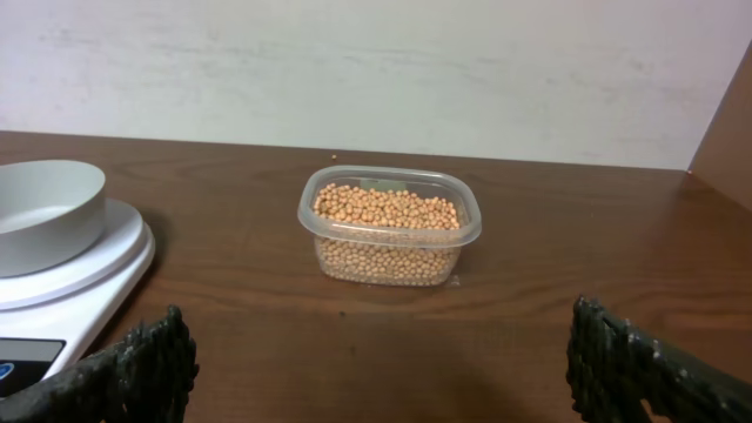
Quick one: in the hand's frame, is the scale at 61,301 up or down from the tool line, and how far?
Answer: 10.8 centimetres down
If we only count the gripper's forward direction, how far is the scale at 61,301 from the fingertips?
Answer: approximately 15.5 centimetres
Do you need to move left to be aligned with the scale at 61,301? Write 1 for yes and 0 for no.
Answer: 1
